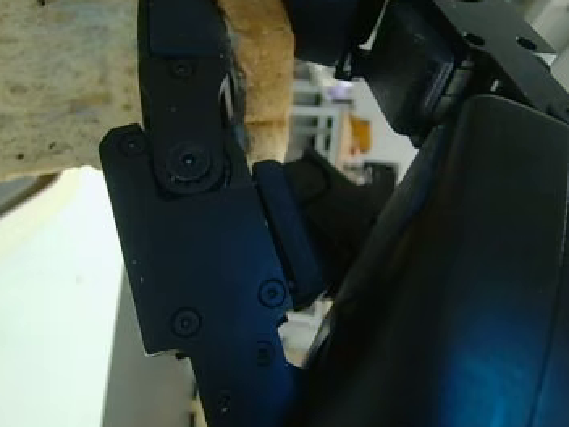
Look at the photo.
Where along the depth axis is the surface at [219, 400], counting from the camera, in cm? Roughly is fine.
Looking through the camera, the surface at [219, 400] is about 7 centimetres away.

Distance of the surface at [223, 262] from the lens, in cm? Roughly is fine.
The camera depth at the surface at [223, 262] is 8 centimetres.

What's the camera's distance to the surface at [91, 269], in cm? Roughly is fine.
The distance between the lens and the surface at [91, 269] is 57 centimetres.

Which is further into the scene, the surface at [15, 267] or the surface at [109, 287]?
Of the pair the surface at [15, 267] and the surface at [109, 287], the one farther out is the surface at [109, 287].

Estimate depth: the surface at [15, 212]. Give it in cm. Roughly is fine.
The photo places the surface at [15, 212] at a depth of 21 centimetres.

